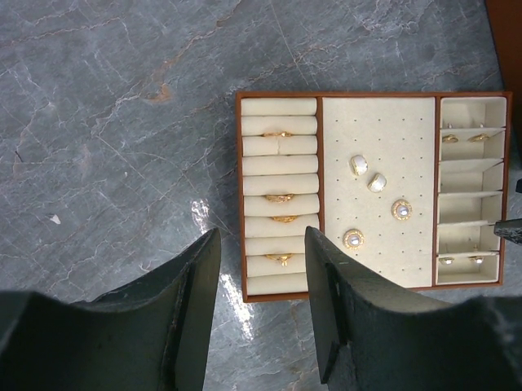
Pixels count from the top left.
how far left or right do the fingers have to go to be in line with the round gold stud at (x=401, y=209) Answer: 11 centimetres to the right
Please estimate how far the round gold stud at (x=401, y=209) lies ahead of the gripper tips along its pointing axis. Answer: approximately 7 centimetres
